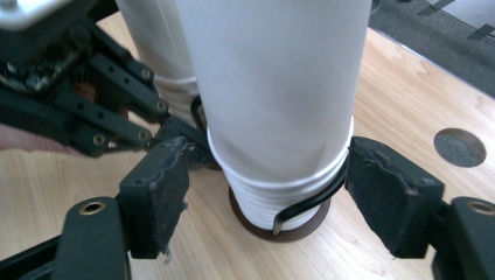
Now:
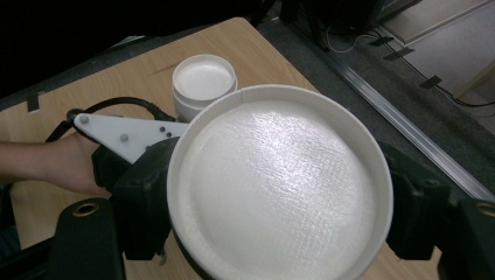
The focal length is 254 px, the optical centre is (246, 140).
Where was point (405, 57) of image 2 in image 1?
[444, 9]
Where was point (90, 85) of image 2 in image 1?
hidden
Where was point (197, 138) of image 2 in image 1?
moved
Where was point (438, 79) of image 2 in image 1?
[491, 28]
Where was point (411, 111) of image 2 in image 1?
[460, 68]
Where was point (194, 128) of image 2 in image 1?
moved
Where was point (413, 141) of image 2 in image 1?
hidden
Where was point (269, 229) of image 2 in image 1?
out of view
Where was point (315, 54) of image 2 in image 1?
hidden
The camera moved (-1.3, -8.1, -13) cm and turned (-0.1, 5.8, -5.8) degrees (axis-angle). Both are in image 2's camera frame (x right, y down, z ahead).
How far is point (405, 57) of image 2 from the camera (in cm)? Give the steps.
Same point in image 1: (444, 9)
Lens distortion: small
With the camera's turn undone = (444, 9) rotated by (0.1, -5.8, 5.8) degrees = (417, 36)
Shift in y = 36 - 57 = -21 px
Pixels from centre = 36 - 140 = -104 px
Depth = (focal length × move down - pixels from centre × move ahead) / shift = (254 × (-8.1) - (-104) × (-13)) / (-21) = (-2057.4 - 1352) / (-21) = -3409.4 / (-21) = 162.4 cm
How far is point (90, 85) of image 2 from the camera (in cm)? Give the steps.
Same point in image 1: hidden, so can't triangulate
Depth by eye ≈ 54.4 cm
